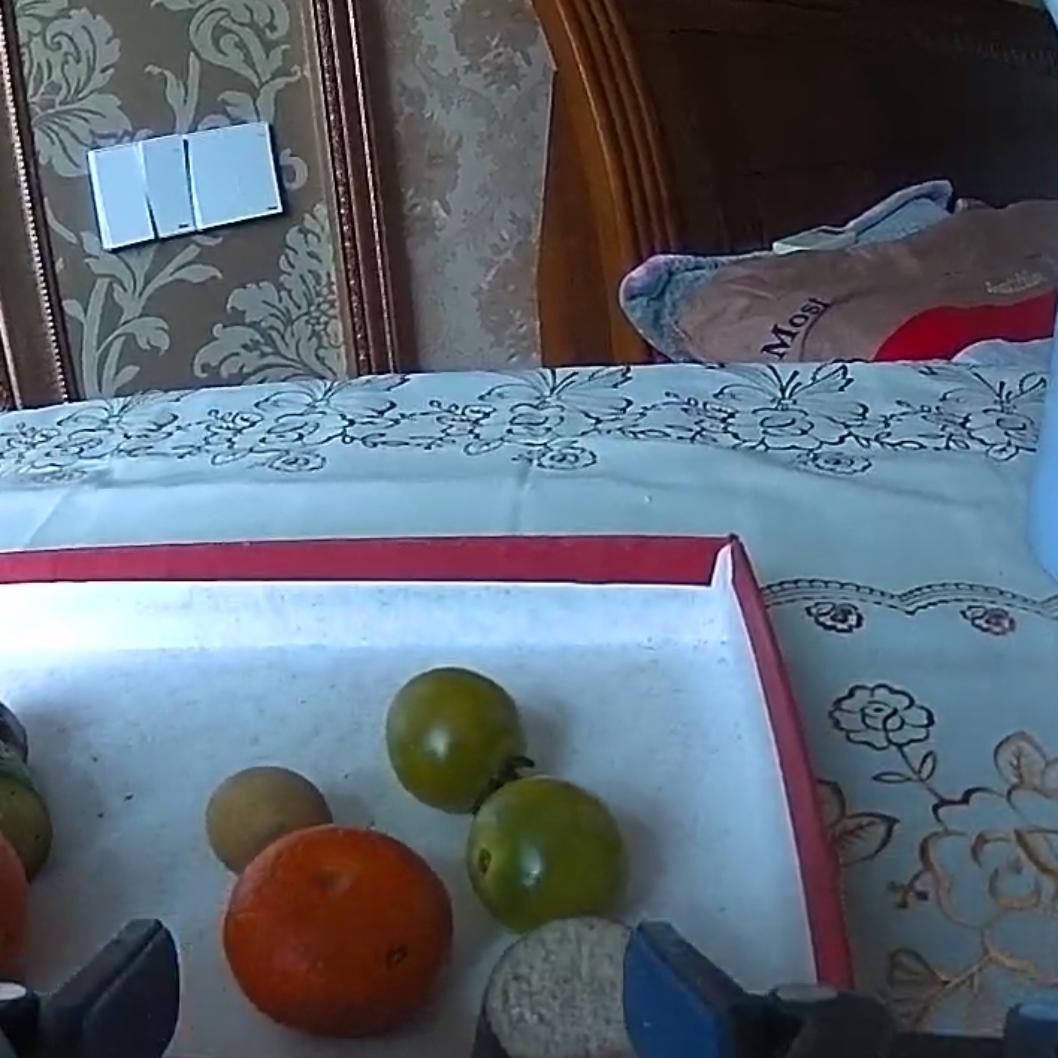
- In standard pixel coordinates, does the green tomato at pixel (544,846) have a larger x-coordinate than the orange at pixel (336,921)?
= yes
- To slide the orange at pixel (336,921) away from the centre of the photo, which side of it should you push on, left or right?
= right
